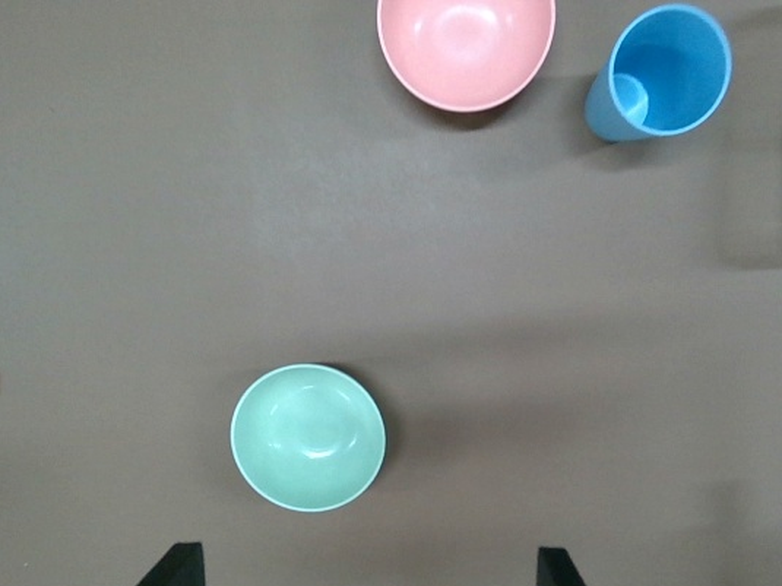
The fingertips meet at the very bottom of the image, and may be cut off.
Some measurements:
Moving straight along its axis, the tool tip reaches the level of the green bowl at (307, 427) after 37 cm.
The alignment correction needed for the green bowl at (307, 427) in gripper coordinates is 9 cm left and 5 cm down.
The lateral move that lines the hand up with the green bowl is 9 cm left.
